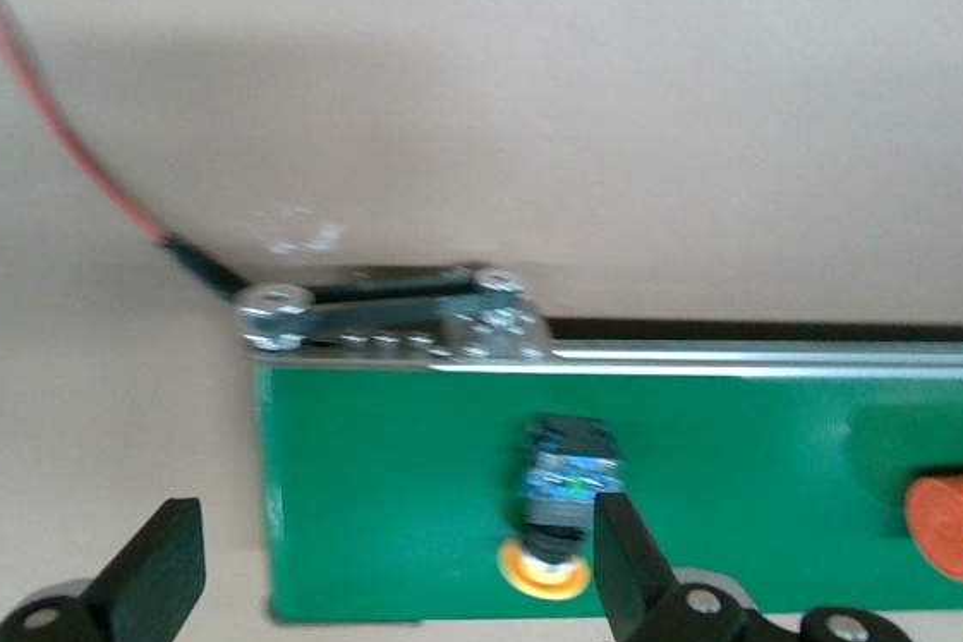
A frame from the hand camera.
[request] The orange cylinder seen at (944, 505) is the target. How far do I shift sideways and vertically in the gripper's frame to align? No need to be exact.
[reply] right 25 centimetres, down 7 centimetres
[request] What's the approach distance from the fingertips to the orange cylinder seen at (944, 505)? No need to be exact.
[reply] approximately 15 centimetres
